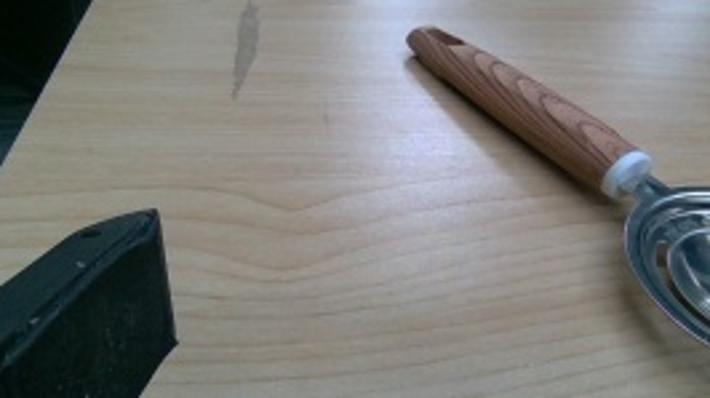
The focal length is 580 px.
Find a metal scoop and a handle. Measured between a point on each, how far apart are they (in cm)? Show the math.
Metal scoop: at (687, 225), depth ≈ 17.3 cm
Handle: at (553, 124), depth ≈ 19.8 cm
Difference across the image ≈ 4.8 cm
Depth difference = 19.8 - 17.3 = 2.5 cm
Total distance = sqrt(difference across the image^2 + depth difference^2) = sqrt(4.8^2 + 2.5^2) = 5.4 cm
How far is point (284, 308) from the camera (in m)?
0.15
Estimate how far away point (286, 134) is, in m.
0.21
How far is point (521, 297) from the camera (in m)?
0.16
